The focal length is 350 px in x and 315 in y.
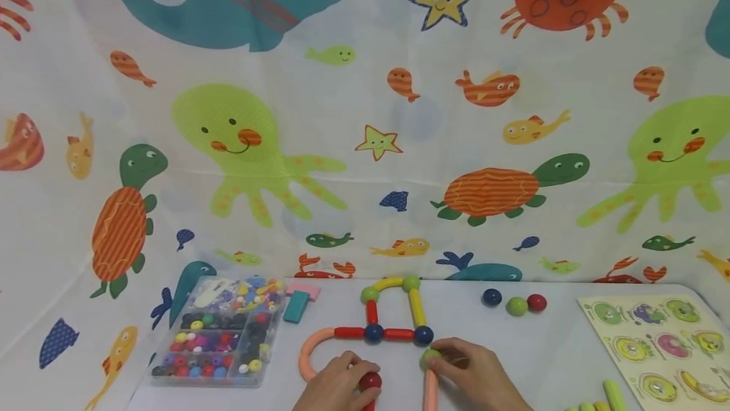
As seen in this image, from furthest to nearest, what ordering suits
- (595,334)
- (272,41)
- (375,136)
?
(595,334) → (375,136) → (272,41)

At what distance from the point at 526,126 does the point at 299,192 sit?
0.347 meters

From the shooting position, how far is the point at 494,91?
0.423 metres

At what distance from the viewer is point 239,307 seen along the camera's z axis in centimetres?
63.4

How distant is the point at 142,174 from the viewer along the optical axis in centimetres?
52.1

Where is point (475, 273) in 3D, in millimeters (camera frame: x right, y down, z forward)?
(222, 151, 684)

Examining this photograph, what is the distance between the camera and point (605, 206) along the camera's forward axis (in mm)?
548

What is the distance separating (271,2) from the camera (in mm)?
368

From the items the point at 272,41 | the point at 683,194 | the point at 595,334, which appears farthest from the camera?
the point at 595,334

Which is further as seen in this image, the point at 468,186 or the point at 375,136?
the point at 468,186

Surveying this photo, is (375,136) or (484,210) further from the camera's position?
(484,210)

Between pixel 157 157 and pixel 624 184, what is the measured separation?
2.306ft

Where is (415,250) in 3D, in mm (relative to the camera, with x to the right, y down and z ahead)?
(94, 92, 639)

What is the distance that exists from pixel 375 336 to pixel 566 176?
42.0cm

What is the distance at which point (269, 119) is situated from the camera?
46.3 centimetres

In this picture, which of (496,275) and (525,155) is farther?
(496,275)

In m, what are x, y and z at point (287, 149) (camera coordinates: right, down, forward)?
(-0.110, -0.087, 0.497)

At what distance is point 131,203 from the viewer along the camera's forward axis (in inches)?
19.83

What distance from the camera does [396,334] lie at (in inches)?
22.85

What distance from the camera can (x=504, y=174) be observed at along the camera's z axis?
20.40 inches

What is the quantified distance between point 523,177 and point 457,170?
0.348ft

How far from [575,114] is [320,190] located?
0.377 m

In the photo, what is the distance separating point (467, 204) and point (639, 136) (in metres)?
0.253
